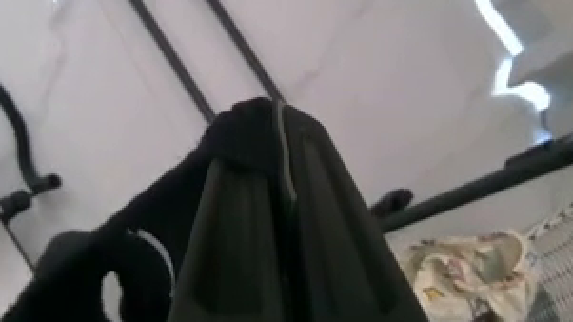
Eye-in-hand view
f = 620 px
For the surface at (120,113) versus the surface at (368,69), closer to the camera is the surface at (120,113).
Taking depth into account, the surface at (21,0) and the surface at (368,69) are two feet apart.
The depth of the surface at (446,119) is four feet.
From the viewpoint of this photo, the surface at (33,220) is three feet away.
